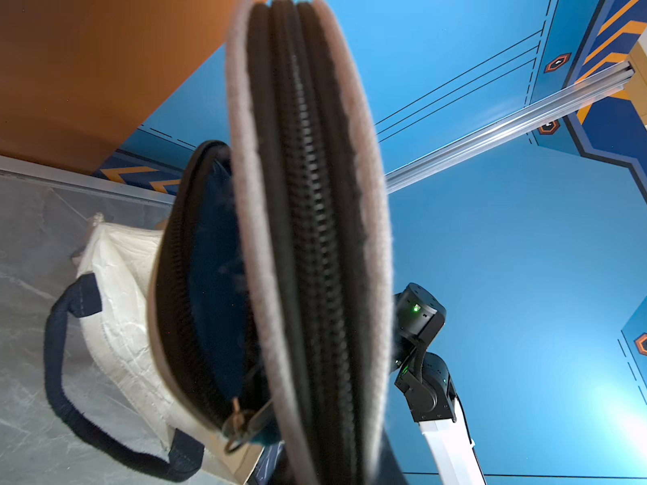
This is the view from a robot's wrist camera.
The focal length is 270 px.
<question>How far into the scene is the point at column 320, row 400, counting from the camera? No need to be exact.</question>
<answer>61 mm.</answer>
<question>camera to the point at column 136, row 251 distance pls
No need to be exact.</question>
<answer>322 mm.</answer>
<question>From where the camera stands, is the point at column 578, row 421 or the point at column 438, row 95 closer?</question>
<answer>The point at column 438, row 95.</answer>
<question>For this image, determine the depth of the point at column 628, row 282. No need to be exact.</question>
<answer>571 mm.</answer>
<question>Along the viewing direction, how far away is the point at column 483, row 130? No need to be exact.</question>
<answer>688 mm.</answer>
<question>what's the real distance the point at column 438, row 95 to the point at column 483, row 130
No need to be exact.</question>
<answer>258 mm.</answer>
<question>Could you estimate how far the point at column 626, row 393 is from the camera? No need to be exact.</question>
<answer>563 mm.</answer>
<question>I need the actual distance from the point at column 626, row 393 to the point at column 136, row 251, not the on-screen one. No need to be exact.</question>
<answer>954 mm.</answer>
